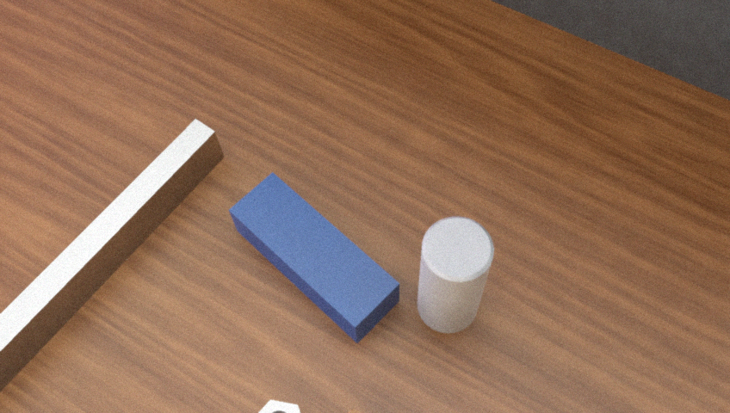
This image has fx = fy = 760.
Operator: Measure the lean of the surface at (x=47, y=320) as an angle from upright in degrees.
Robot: About 0°.
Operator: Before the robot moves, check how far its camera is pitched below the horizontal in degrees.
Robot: About 62°.
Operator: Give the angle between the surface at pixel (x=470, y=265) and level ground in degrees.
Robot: About 0°.
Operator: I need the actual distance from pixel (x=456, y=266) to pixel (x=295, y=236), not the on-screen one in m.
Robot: About 0.067 m.
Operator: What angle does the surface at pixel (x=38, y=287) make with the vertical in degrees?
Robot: About 90°.
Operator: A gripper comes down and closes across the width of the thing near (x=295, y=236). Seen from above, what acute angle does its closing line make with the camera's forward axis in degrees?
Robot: About 44°.
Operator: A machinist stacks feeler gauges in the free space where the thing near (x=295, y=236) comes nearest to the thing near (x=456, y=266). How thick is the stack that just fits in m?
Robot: About 0.006 m.
